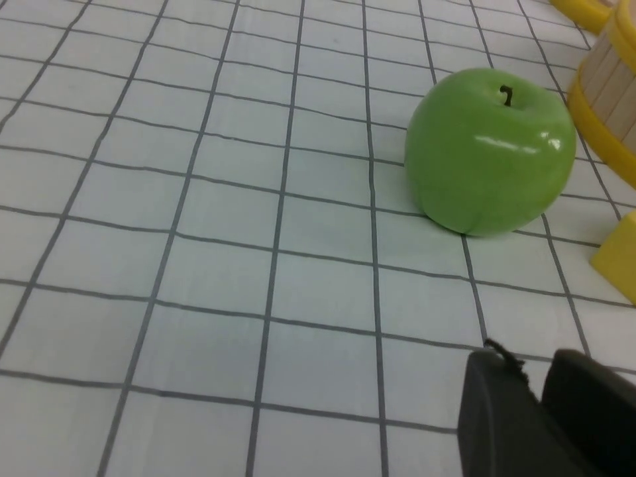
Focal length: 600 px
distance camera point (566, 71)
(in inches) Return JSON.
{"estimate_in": 18.7}
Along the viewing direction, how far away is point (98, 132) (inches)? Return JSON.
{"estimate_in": 12.2}
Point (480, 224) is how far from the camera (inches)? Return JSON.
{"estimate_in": 11.6}
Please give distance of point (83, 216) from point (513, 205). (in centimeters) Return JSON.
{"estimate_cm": 19.6}
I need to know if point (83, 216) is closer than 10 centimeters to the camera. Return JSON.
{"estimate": false}
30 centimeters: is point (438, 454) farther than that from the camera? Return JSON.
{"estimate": false}
